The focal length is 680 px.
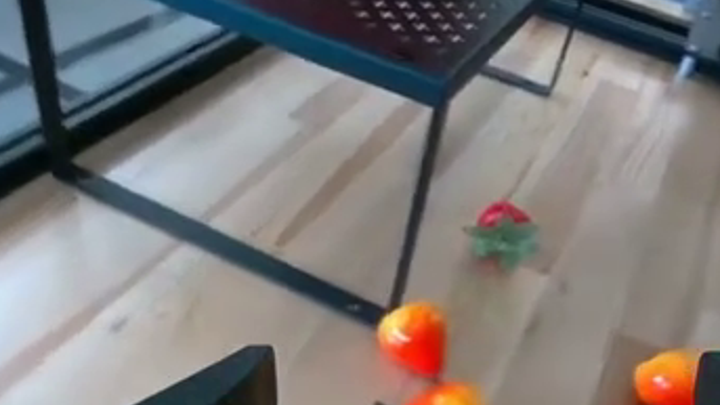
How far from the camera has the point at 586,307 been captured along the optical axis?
1.207 ft

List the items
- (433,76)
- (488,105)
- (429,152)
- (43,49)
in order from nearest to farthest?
(433,76) → (429,152) → (43,49) → (488,105)

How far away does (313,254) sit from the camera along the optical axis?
0.376 metres

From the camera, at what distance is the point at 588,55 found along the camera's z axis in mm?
642

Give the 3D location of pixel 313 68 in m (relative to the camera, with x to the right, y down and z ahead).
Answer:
(-0.034, -0.102, 0.544)

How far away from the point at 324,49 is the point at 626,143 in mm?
331

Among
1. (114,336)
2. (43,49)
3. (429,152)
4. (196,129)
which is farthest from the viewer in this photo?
(196,129)

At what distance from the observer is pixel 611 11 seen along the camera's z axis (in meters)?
0.711

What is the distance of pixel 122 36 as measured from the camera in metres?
2.288

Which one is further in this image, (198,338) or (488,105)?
(488,105)

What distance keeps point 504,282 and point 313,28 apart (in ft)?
0.589

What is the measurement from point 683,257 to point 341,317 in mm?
229

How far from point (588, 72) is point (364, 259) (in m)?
0.345

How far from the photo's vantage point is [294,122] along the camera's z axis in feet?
1.572

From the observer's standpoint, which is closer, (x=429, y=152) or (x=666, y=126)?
(x=429, y=152)

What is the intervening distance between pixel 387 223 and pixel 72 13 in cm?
225.9

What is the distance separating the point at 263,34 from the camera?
0.938ft

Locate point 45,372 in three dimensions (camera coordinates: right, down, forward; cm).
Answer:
(-13.4, 7.3, 29.7)

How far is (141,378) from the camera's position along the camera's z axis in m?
0.299

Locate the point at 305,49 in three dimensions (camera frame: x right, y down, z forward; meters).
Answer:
(-0.021, -0.060, 0.280)

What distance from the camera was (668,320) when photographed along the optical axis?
0.367 meters

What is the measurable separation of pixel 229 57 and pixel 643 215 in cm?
32.0

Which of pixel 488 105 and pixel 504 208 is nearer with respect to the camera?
pixel 504 208
